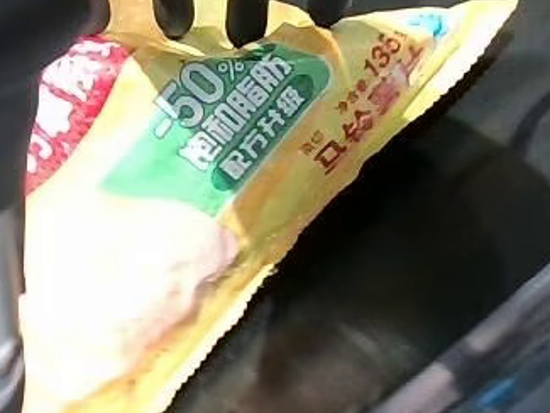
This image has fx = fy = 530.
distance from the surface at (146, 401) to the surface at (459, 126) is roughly 13.5 cm
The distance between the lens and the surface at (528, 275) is 15.9 cm.
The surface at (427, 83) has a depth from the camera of 17.3 cm.
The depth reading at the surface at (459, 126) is 19.5 cm.
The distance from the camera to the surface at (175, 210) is 15.3 cm.
